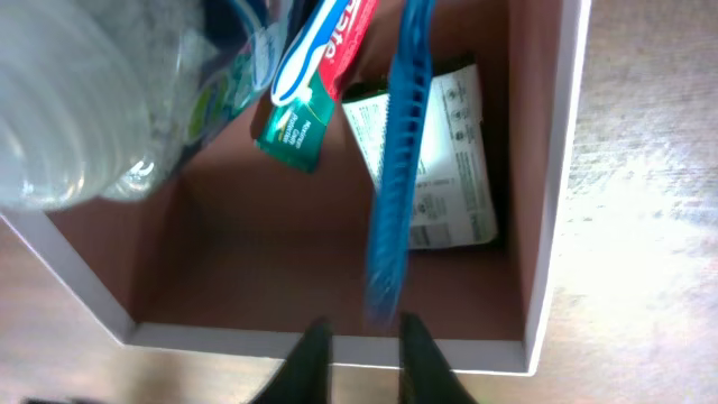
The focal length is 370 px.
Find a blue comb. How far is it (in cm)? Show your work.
Location: (410, 77)
Endpoints: (383, 159), (417, 163)
Span in pixels = √((417 − 383)² + (163 − 159)²) = 34 px
Real span ≈ 1.2 cm
Depth = focal length × real span / span in pixels = 370 × 1.2 / 34 = 13.1 cm
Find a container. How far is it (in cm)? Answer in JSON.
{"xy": [205, 269], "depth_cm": 22.0}
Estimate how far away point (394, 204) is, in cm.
11.9
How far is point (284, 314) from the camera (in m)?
0.18
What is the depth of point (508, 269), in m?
0.17
